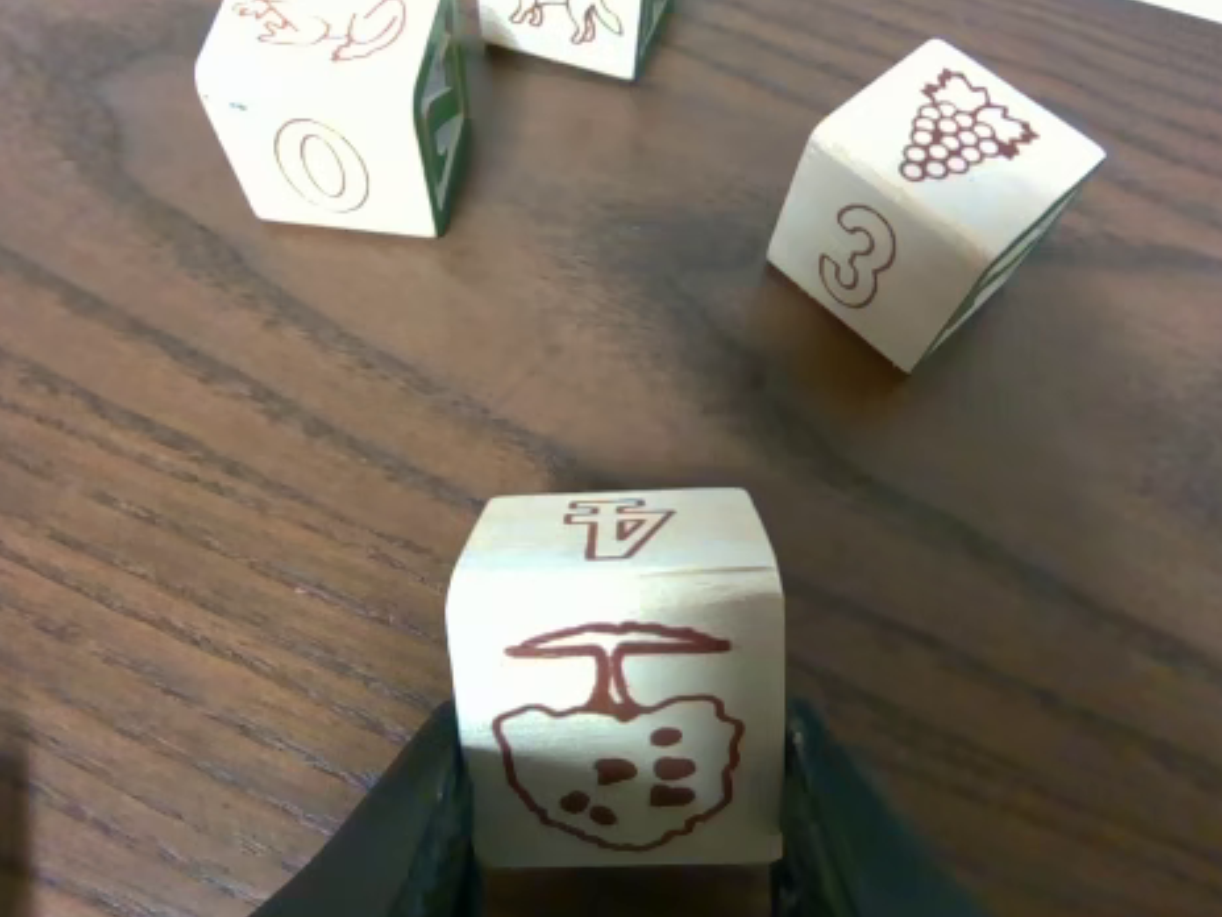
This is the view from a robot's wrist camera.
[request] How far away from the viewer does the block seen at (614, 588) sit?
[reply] Looking through the camera, the block seen at (614, 588) is about 0.078 m away.
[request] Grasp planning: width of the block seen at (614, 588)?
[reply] Width-wise, the block seen at (614, 588) comes in at 0.031 m.
